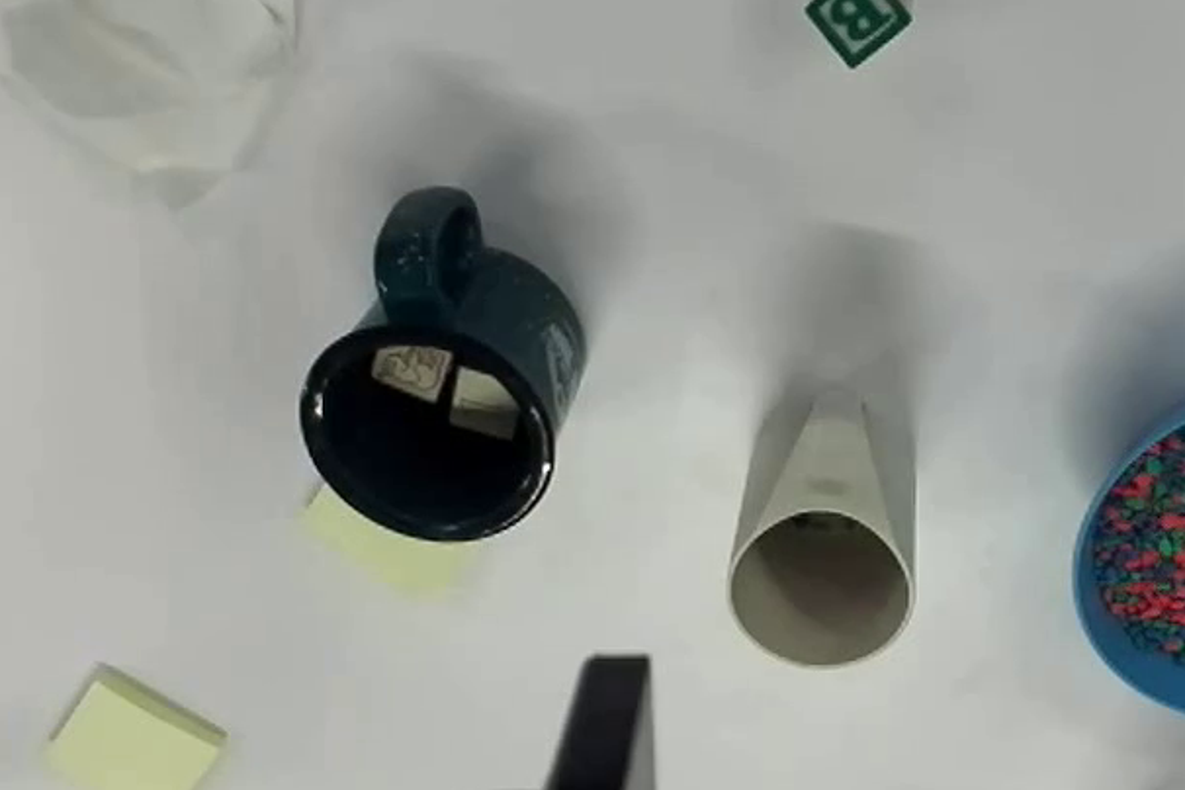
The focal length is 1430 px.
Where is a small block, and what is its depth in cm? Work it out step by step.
Position in the image: (131, 746)
Opposite edges: (70, 711), (197, 785)
Size in pixels = √((197 − 70)² + (785 − 711)²) = 147 px
Actual size ≈ 8.2 cm
Distance = focal length × actual size ÷ size in pixels = 1430 × 8.2 ÷ 147 = 79.8 cm
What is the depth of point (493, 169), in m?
0.618
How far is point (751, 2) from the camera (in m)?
0.568
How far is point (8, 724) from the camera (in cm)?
83.8
